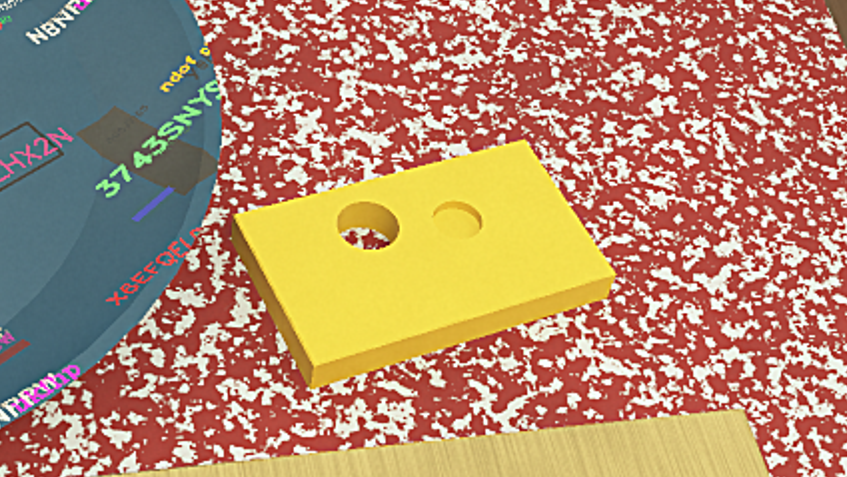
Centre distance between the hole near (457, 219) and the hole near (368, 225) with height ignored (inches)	1.0
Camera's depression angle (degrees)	48
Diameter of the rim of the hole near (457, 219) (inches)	0.5
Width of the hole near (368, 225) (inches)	0.7
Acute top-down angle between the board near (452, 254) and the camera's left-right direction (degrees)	26
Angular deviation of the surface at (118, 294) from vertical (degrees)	60
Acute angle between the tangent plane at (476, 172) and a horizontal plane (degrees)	0
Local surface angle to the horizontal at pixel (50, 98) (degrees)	0
